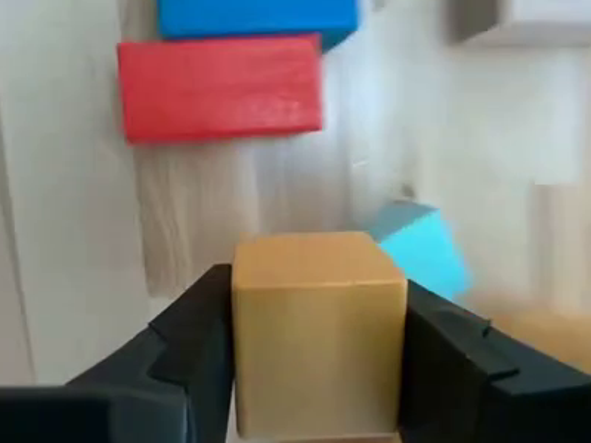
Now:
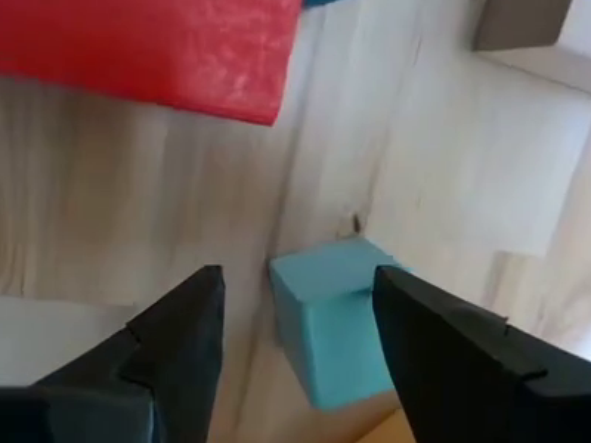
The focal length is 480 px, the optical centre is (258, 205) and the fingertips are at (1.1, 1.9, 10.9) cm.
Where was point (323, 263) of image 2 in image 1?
[387, 221]
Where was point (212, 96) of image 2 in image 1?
[279, 120]
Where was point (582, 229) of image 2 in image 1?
out of view
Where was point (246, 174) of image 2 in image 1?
[317, 171]
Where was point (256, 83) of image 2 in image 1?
[304, 105]
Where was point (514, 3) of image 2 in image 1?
[472, 3]
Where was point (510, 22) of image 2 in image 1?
[468, 17]
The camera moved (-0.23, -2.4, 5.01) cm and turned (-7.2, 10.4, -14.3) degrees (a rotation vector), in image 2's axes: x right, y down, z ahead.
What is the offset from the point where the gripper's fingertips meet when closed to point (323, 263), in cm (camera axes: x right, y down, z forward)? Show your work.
Match in image 1: (387, 221)
Lens distortion: small
Without the rotation = (387, 221) rotated by (7.2, -10.4, 14.3) degrees = (298, 181)
Shift in y = 181 − 263 = -82 px
Pixels from centre = 181 − 205 = -24 px
Depth = (focal length × move down − pixels from centre × move ahead) / shift = (480 × (-2.4) − (-24) × 5.01) / (-82) = (-1152 − (-120.24)) / (-82) = -1031.76 / (-82) = 12.6 cm
Right of the camera = (x − centre x) × depth / focal length = (323 − 258) × 12.6 / 480 = 1.7 cm
Down from the camera = (y − centre y) × depth / focal length = (263 − 205) × 12.6 / 480 = 1.5 cm
From the fingertips = (right, down, depth) − fingertips = (1.7, 1.5, 12.6) − (1.1, 1.9, 10.9) = (0.6, -0.4, 1.7) cm
If I closed now, would that point be between the fingertips? no
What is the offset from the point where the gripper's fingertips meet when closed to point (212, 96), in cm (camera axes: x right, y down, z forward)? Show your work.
Match in image 1: (279, 120)
Lens distortion: small
Without the rotation = (279, 120) rotated by (7.2, -10.4, 14.3) degrees = (220, 53)
Shift in y = 53 − 96 = -43 px
Pixels from centre = 53 − 205 = -152 px
Depth = (focal length × move down − pixels from centre × move ahead) / shift = (480 × (-2.4) − (-152) × 5.01) / (-43) = (-1152 − (-761.52)) / (-43) = -390.48 / (-43) = 9.1 cm
Right of the camera = (x − centre x) × depth / focal length = (212 − 258) × 9.1 / 480 = -0.9 cm
Down from the camera = (y − centre y) × depth / focal length = (96 − 205) × 9.1 / 480 = -2.1 cm
From the fingertips = (right, down, depth) − fingertips = (-0.9, -2.1, 9.1) − (1.1, 1.9, 10.9) = (-2.0, -4.0, -1.8) cm
If I closed now, would that point be between the fingertips? no
